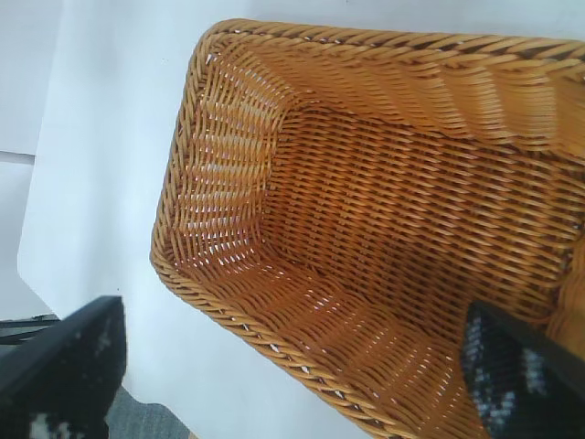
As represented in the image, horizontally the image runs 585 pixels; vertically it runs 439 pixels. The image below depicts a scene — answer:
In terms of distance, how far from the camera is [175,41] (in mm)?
467

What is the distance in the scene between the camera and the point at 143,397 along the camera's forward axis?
0.463 metres

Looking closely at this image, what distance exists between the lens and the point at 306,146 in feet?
1.155

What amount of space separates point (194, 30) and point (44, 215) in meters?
0.334

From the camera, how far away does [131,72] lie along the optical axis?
51.1cm

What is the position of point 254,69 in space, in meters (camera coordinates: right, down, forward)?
(-0.027, -0.091, 0.307)

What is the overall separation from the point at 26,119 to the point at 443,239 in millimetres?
586

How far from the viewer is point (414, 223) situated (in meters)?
0.294

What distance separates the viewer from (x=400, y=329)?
28.6 cm

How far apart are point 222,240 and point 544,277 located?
207mm

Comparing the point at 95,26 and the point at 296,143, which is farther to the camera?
the point at 95,26

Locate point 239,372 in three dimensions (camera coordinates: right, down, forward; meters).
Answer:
(-0.046, 0.134, 0.387)

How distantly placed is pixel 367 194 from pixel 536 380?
228mm

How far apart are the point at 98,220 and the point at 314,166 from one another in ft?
1.003

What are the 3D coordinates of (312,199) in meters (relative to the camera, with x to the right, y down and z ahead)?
(0.012, -0.007, 0.346)

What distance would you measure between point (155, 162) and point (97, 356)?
39.2cm

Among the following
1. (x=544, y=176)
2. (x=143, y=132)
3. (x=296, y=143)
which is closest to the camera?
(x=544, y=176)

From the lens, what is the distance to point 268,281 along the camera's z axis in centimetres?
31.7

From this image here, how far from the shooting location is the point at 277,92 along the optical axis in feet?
1.117

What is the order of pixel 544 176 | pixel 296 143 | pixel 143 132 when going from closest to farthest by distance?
pixel 544 176 → pixel 296 143 → pixel 143 132

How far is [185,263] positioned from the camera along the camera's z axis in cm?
31.2

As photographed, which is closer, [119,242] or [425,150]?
[425,150]
